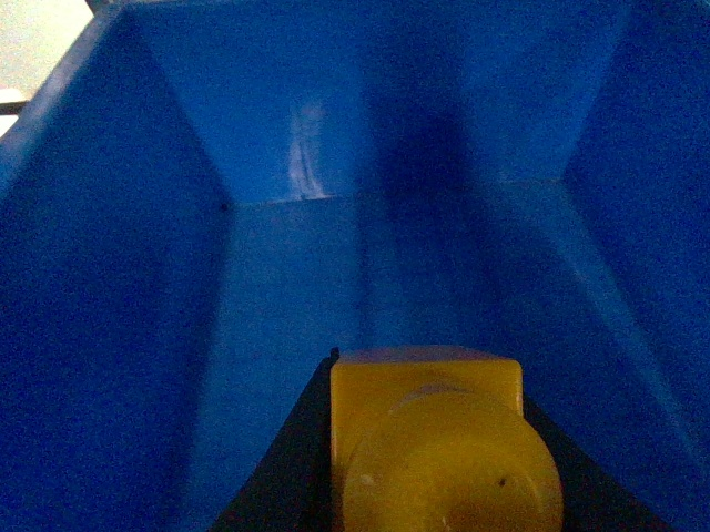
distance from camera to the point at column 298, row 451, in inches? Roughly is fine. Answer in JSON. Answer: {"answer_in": 3}
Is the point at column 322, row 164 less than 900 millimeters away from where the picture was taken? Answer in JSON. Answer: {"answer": true}
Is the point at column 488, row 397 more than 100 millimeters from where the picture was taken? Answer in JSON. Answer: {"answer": false}
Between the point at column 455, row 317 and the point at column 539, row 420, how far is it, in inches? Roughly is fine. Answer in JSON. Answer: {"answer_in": 10}
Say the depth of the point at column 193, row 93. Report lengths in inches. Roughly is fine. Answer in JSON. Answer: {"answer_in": 13}
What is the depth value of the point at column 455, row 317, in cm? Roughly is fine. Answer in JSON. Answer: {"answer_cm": 32}
